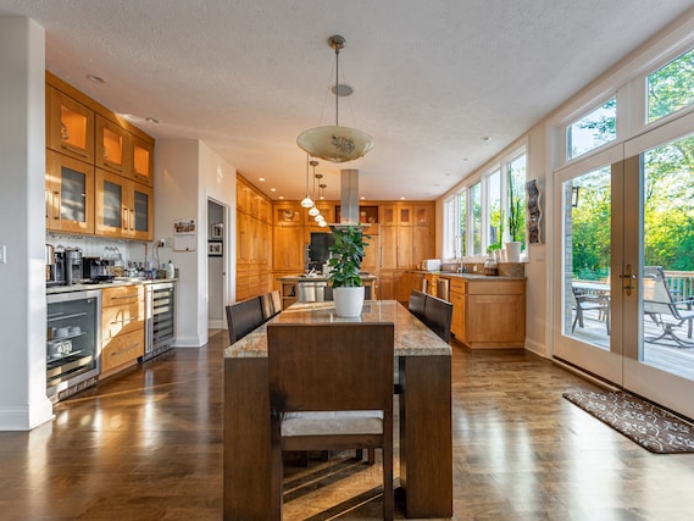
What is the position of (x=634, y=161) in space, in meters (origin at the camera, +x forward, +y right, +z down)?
(2.78, 2.24, -0.77)

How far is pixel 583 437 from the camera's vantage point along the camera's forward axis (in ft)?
7.27

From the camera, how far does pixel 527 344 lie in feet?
14.8

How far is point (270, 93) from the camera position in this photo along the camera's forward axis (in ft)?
11.4

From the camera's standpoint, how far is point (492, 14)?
2319mm

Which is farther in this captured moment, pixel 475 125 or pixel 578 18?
pixel 475 125

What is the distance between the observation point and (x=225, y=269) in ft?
19.4

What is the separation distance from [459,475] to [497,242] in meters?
4.40

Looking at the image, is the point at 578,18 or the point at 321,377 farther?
the point at 578,18

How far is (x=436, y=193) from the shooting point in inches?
332

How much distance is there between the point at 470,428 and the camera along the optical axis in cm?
237

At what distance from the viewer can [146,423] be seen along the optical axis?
254 cm

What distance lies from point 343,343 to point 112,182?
149 inches

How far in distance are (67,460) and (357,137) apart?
2.45m

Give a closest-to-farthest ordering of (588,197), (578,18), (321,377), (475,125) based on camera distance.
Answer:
(321,377) < (578,18) < (588,197) < (475,125)

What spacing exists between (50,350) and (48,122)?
183 cm

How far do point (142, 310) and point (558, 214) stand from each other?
4531 millimetres

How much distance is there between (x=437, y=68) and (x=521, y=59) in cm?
64

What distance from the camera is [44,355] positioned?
2.71 m

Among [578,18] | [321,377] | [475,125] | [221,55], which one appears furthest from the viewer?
[475,125]

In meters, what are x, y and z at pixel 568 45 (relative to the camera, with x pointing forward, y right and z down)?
(2.65, 1.63, -1.57)

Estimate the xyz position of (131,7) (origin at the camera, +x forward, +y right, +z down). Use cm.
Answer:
(237, -134, -157)
